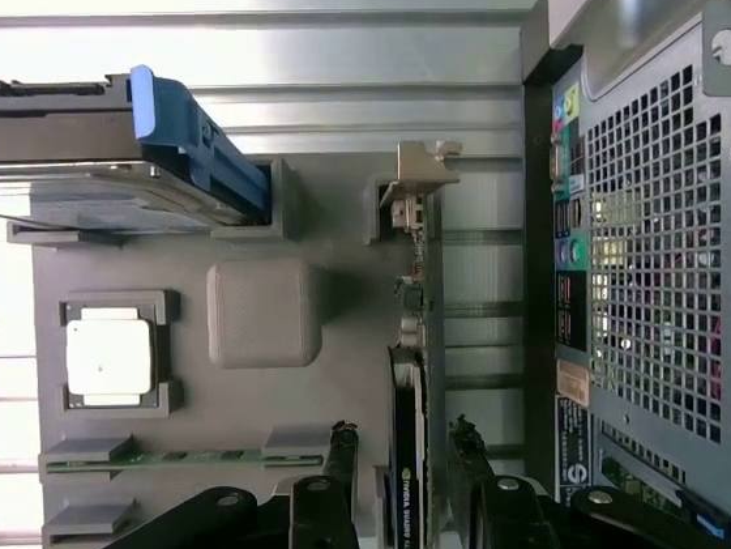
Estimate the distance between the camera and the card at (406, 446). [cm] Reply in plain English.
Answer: Seen from the camera, the card at (406, 446) lies at a depth of 19.9 centimeters.
